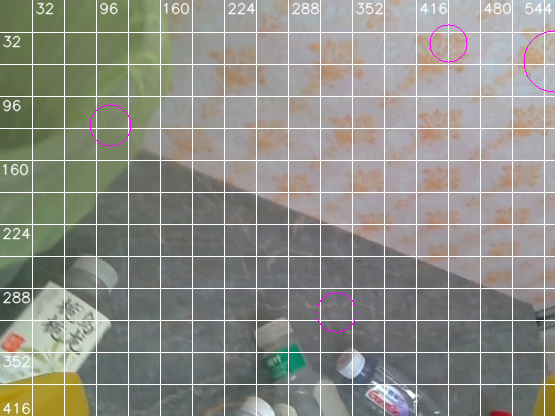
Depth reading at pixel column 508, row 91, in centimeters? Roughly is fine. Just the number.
44
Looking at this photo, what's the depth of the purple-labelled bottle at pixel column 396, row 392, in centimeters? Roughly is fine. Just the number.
50
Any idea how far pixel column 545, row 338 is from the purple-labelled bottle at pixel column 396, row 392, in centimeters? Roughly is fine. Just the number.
54
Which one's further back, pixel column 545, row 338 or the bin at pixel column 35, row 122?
pixel column 545, row 338
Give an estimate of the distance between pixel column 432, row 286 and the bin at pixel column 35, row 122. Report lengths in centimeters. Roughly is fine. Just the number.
59
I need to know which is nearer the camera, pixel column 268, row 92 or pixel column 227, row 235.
pixel column 268, row 92
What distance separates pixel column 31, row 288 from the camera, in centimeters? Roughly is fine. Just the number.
41
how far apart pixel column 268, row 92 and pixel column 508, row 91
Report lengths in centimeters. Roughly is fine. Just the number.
24
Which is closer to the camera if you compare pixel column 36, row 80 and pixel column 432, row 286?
pixel column 36, row 80
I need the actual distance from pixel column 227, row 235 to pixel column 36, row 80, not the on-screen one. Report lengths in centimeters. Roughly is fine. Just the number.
27
